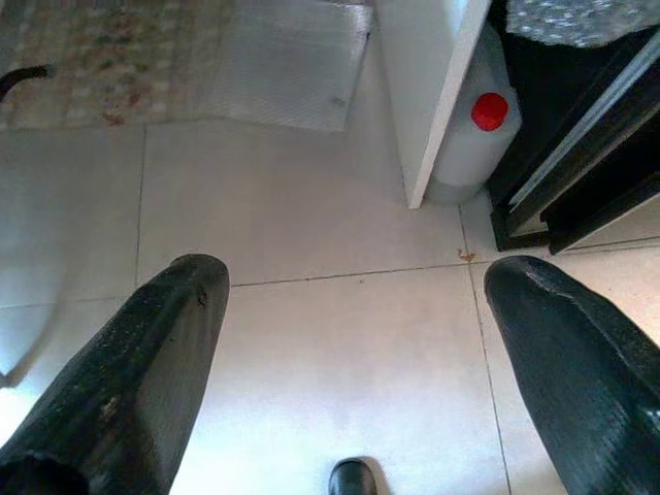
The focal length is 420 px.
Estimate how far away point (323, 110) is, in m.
0.783
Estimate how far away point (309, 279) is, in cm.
69.5
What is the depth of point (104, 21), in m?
0.876
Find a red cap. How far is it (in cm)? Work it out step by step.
Pixel: (489, 110)
Opposite edges: (482, 129), (496, 94)
Size in pixels = √((496 - 482)² + (129 - 94)²) = 38 px
Physical size ≈ 4.3 cm
Distance = focal length × physical size / size in pixels = 420 × 4.3 / 38 = 47.5 cm
